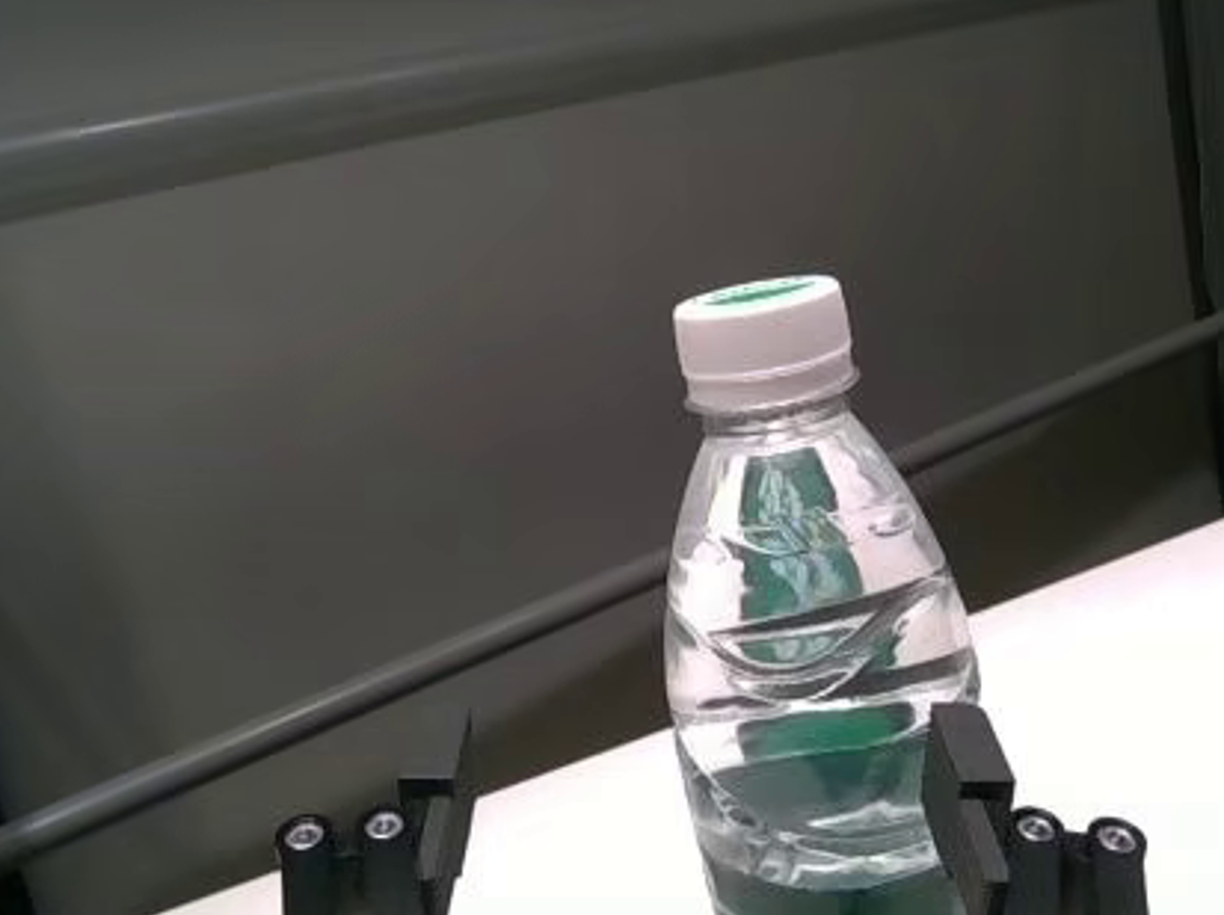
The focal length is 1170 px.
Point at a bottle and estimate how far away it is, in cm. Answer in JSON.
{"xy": [813, 602], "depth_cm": 20.6}
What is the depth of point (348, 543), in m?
0.839
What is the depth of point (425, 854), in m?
0.144
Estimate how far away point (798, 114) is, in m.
0.993
